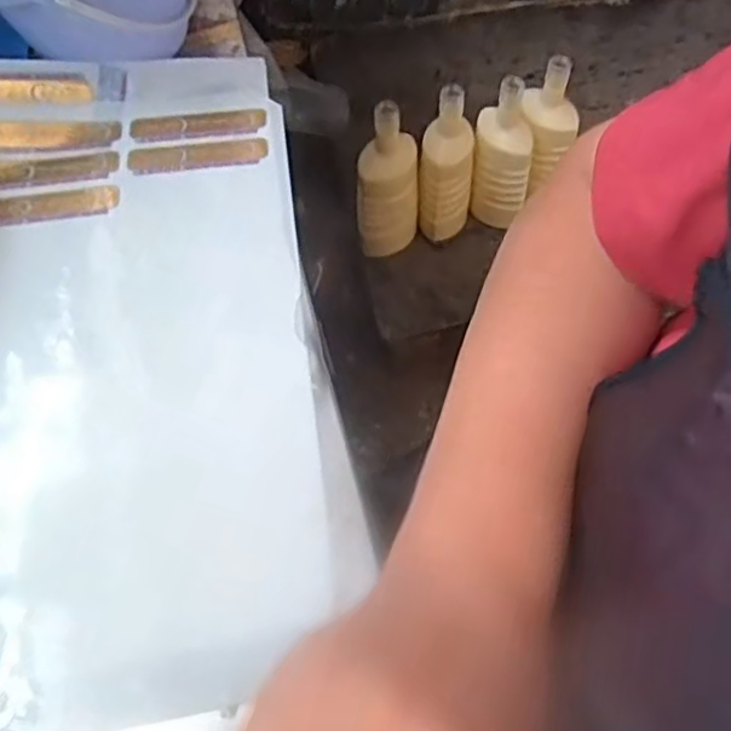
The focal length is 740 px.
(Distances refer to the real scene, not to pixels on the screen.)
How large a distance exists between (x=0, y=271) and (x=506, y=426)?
0.359 meters

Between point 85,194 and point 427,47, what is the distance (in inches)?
36.33

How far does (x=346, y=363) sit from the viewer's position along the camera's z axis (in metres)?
1.099

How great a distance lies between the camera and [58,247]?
500 millimetres

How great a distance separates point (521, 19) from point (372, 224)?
614 millimetres

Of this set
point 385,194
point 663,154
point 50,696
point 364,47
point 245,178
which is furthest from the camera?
point 364,47

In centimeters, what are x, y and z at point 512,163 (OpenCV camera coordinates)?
(20.6, -28.1, 97.9)

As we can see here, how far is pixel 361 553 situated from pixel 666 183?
0.780ft

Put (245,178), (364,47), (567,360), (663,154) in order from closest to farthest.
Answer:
(663,154) → (567,360) → (245,178) → (364,47)

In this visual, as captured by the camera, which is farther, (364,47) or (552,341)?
(364,47)

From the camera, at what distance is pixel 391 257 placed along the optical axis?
1085 mm

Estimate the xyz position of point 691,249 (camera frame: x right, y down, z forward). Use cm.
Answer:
(12.4, -4.4, 26.3)

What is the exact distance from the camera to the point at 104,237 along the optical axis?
49.9cm

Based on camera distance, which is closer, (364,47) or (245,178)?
(245,178)

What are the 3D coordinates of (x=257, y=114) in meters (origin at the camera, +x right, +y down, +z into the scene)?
(-0.075, -0.181, 0.524)

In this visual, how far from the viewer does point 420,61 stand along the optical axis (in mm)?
1252

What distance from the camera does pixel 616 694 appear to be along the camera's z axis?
240 mm

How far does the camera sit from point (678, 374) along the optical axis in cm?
24.0

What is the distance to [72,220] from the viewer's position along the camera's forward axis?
0.503 meters

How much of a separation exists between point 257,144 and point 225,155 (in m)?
0.023

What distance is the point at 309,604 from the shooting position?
411 mm

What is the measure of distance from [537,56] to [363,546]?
110.1 cm
